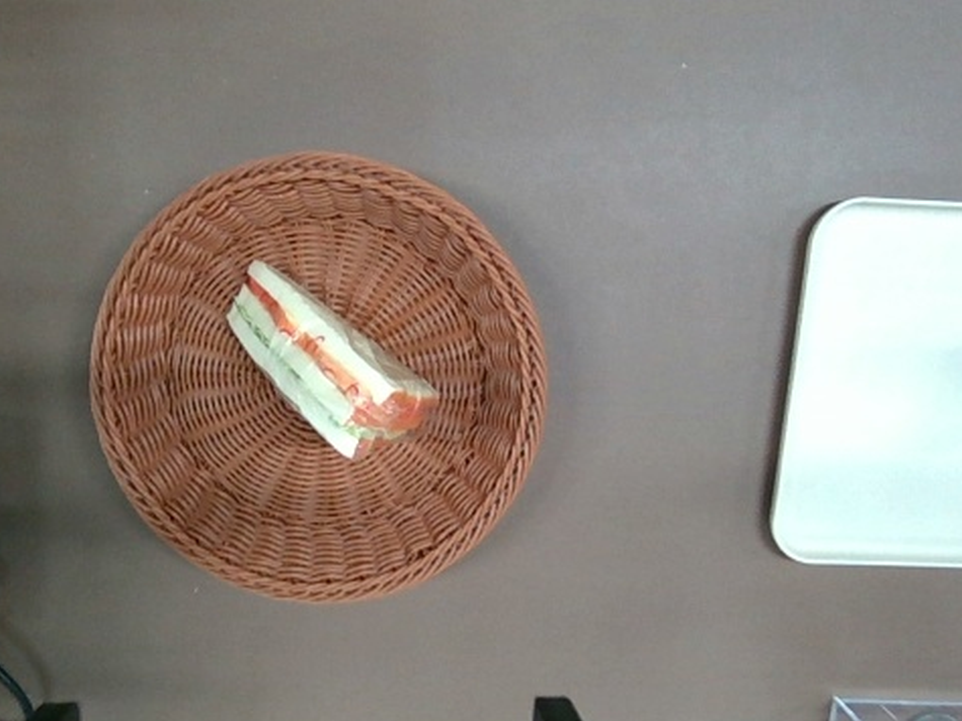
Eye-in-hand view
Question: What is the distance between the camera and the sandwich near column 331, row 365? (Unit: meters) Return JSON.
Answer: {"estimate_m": 0.457}

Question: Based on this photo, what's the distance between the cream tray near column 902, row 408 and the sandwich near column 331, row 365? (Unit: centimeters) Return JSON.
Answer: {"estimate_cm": 42.3}

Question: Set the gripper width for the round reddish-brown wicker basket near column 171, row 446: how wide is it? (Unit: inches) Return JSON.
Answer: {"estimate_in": 11.6}

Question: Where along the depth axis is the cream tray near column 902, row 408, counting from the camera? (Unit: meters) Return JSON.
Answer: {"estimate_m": 0.573}

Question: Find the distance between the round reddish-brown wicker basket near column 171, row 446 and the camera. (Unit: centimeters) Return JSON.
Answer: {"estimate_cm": 54.9}

